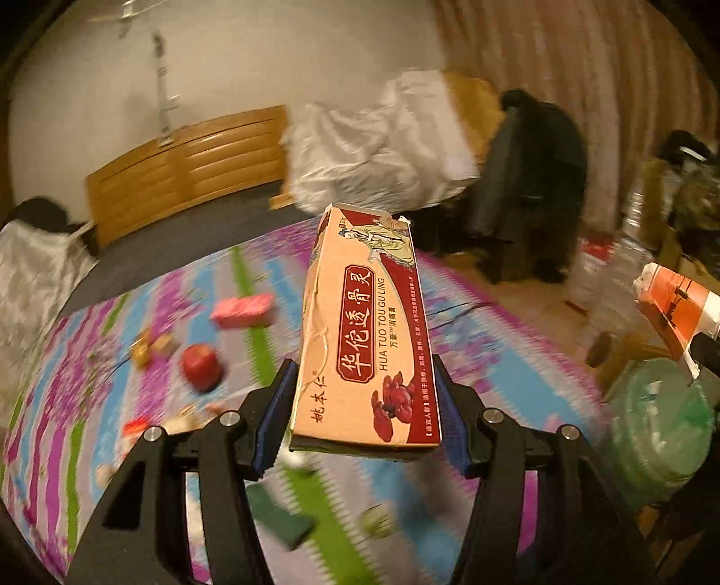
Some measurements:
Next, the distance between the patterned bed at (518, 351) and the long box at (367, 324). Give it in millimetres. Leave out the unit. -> 373
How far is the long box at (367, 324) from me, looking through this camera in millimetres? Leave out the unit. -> 107
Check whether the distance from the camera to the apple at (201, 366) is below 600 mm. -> Yes
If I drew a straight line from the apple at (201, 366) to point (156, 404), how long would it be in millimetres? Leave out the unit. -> 129
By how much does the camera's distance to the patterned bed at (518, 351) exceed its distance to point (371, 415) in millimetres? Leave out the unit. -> 297
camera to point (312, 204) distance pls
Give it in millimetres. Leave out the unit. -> 1076
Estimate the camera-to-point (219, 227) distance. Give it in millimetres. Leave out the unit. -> 1070
